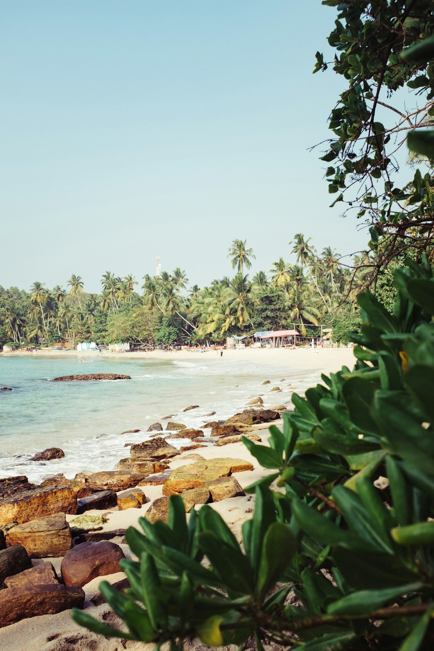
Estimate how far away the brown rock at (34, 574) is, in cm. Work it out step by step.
Endpoints: (3, 582), (57, 577)
True size ≈ 37.9 cm
Size in the image = √((57 - 3)² + (582 - 577)²) = 54 px
Focal length ≈ 430 px
Distance from the camera = focal length · true size / size in the image = 430 · 37.9 / 54 = 301.8 cm
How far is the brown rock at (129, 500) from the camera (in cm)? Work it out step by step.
Endpoints: (116, 500), (145, 496)
True size ≈ 36.1 cm
Size in the image = √((145 - 116)² + (500 - 496)²) = 29 px
Distance from the camera = focal length · true size / size in the image = 430 · 36.1 / 29 = 535.3 cm
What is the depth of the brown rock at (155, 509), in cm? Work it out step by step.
Endpoints: (165, 495), (165, 522)
True size ≈ 26.5 cm
Size in the image = 522 - 495 = 27 px
Distance from the camera = focal length · true size / size in the image = 430 · 26.5 / 27 = 422.0 cm
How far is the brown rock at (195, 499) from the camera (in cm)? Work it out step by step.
Endpoints: (183, 502), (210, 493)
True size ≈ 29.4 cm
Size in the image = √((210 - 183)² + (502 - 493)²) = 28 px
Distance from the camera = focal length · true size / size in the image = 430 · 29.4 / 28 = 451.5 cm
